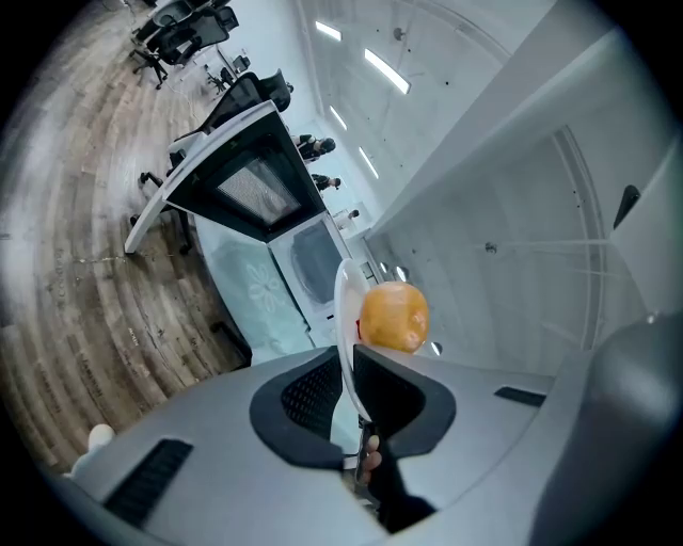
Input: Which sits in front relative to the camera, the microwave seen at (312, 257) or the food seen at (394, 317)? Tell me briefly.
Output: That's the food.
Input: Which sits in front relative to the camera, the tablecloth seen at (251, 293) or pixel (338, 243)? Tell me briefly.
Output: That's the tablecloth seen at (251, 293).
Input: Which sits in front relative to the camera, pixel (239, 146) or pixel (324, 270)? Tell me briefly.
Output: That's pixel (239, 146).
